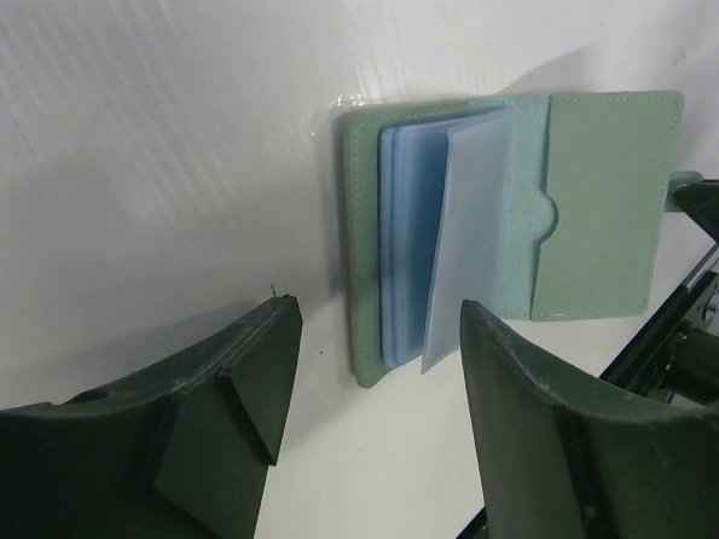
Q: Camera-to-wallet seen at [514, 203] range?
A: 19.9 cm
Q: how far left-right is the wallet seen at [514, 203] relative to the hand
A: 5.6 cm to the right
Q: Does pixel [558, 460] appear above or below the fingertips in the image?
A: below
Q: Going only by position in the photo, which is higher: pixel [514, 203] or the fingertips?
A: pixel [514, 203]
